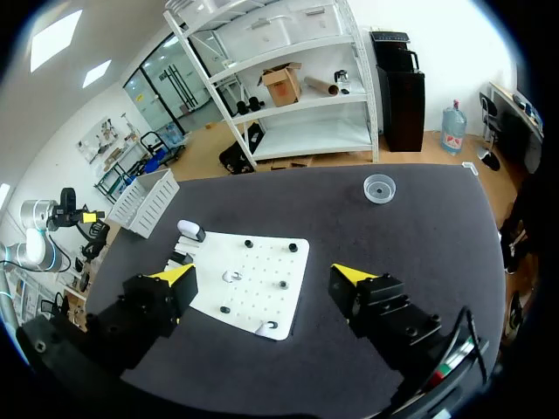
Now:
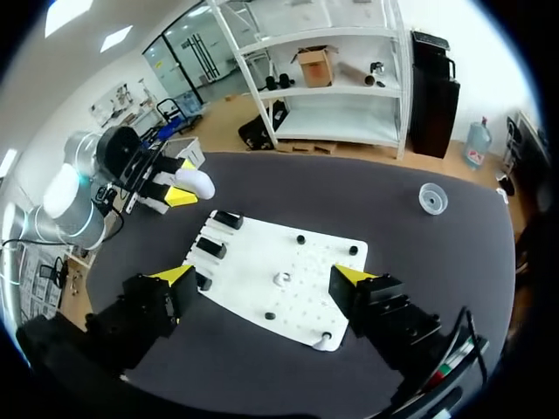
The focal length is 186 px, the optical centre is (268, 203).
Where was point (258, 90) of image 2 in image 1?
[232, 116]
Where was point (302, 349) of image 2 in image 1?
[256, 339]
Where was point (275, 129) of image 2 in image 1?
[252, 152]
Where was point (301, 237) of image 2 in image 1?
[248, 242]
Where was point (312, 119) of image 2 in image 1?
[286, 136]
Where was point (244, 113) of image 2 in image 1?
[223, 140]
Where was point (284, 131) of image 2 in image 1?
[261, 152]
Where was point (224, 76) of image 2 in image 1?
[203, 104]
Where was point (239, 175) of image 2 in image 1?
[205, 197]
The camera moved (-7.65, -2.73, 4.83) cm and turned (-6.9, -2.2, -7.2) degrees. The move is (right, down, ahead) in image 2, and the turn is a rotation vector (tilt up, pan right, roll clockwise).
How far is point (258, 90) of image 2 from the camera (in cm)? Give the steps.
Match in image 1: (232, 116)
Lens distortion: too large to triangulate
Estimated depth ~ 133.7 cm
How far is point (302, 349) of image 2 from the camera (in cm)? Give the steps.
Match in image 1: (256, 339)
Lens distortion: too large to triangulate
Estimated depth ~ 18.2 cm
